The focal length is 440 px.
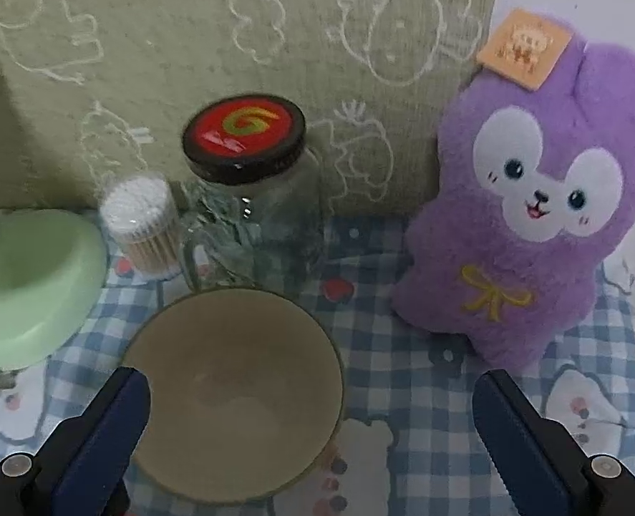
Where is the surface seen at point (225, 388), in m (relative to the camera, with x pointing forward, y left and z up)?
(0.258, 0.056, -0.080)

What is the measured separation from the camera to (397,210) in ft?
1.190

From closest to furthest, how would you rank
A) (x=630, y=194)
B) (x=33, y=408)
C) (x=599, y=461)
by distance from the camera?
(x=599, y=461) → (x=630, y=194) → (x=33, y=408)

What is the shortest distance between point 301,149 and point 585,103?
0.541 ft

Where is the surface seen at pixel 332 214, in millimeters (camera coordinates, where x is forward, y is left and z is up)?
(374, -13, 37)

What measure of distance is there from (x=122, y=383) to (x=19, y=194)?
414 millimetres

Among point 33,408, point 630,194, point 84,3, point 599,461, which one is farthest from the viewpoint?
point 33,408

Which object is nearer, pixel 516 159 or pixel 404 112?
pixel 516 159

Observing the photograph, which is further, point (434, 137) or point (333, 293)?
point (333, 293)

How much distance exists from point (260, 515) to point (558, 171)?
262 millimetres

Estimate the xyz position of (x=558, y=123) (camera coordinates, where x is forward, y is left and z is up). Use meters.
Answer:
(0.205, -0.130, 0.072)

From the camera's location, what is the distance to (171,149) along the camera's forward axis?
0.336 m

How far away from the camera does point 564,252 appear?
0.219 metres

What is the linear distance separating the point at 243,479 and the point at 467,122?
22.8 centimetres

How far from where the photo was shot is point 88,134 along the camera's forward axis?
328 millimetres

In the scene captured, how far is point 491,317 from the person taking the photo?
255 mm

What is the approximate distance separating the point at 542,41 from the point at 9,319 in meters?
0.430

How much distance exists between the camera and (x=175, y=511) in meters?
0.235

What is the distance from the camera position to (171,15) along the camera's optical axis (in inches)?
9.63

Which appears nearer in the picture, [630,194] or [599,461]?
[599,461]

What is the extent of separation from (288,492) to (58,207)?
359 mm

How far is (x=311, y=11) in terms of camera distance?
0.783 feet

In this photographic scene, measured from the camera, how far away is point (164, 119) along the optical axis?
311 millimetres
